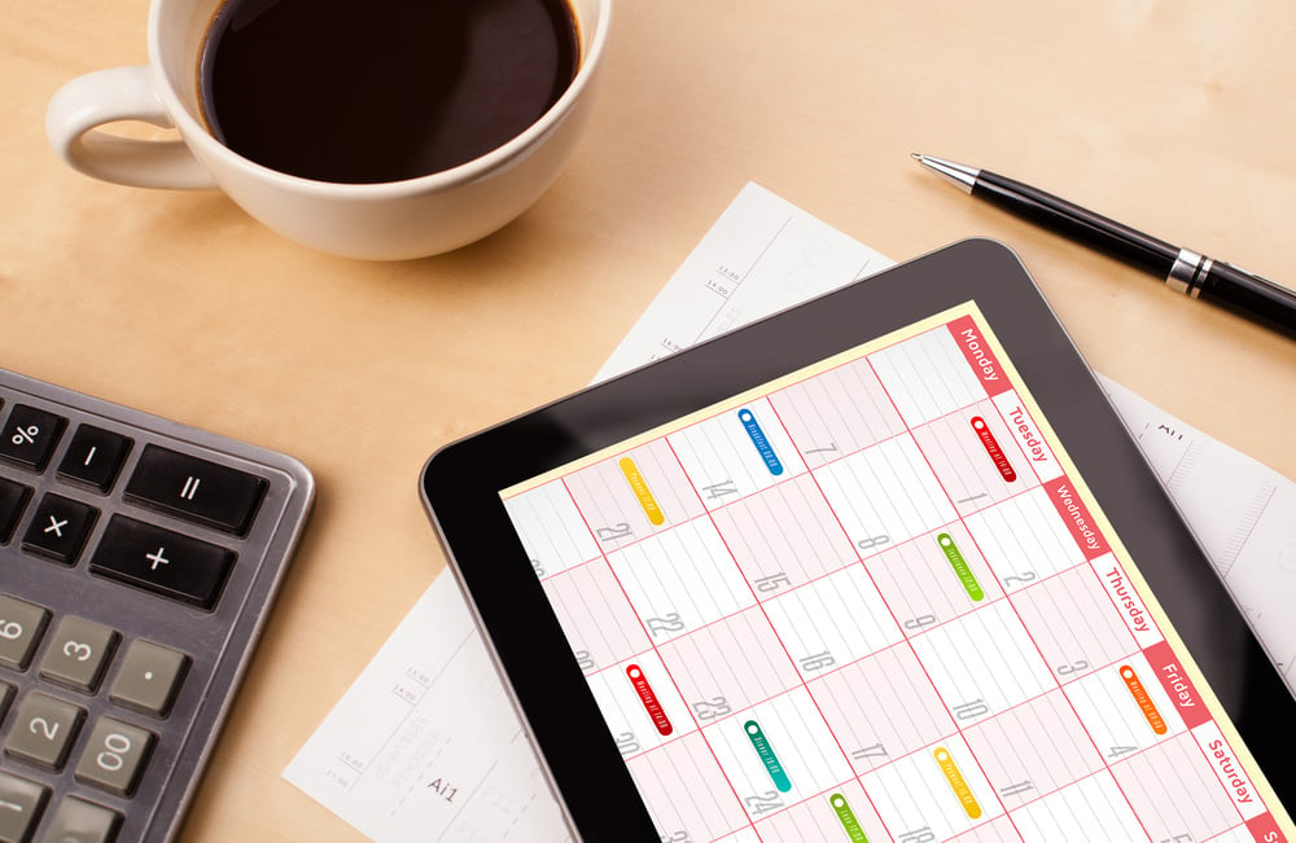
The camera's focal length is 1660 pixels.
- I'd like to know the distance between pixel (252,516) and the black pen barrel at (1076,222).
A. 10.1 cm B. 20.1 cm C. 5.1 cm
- B. 20.1 cm
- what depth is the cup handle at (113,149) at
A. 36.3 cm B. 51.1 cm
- A. 36.3 cm
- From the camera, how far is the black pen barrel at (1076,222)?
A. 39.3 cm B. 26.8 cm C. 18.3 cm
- A. 39.3 cm
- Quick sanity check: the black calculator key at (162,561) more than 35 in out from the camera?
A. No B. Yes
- A. No
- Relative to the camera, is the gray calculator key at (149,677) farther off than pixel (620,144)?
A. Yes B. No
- B. No
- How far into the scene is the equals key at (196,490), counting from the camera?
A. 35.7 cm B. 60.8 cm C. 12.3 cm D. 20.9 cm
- A. 35.7 cm
